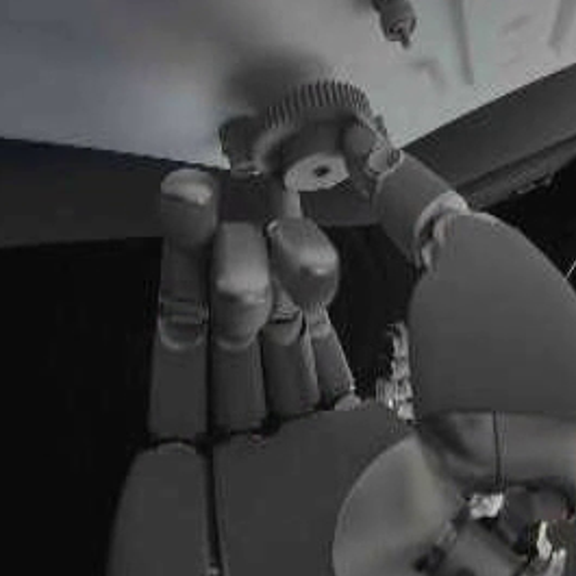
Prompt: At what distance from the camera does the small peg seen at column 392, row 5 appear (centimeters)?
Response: Approximately 7.9cm.

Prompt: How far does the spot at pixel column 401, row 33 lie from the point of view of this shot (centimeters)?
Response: Approximately 8.2cm.

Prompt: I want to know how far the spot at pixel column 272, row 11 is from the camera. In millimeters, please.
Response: Approximately 86mm.

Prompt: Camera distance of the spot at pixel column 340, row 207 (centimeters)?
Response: Approximately 41.9cm.

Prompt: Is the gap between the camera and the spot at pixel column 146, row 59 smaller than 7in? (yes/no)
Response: Yes.

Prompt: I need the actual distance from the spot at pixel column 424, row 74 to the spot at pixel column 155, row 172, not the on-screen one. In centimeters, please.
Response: Approximately 17.7cm.

